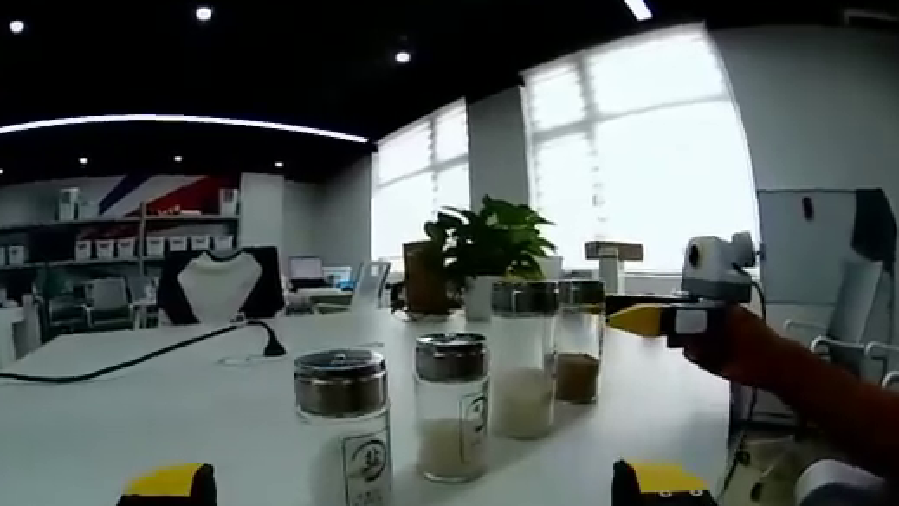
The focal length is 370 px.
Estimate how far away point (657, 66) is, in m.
1.686
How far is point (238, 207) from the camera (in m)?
4.531
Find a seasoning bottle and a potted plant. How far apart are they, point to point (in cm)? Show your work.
Seasoning bottle: pixel (449, 361), depth ≈ 20.3 cm
Potted plant: pixel (487, 245), depth ≈ 100.2 cm
Gap in the image plane ≈ 27.5 cm
Depth gap = 100.2 - 20.3 = 79.9 cm
Straight-line distance = √(gap in the image plane² + depth gap²) = √(27.5² + 79.9²) = 84.5 cm
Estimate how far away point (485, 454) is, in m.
0.218
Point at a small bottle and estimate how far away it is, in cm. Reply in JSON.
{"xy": [527, 305], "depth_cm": 25.6}
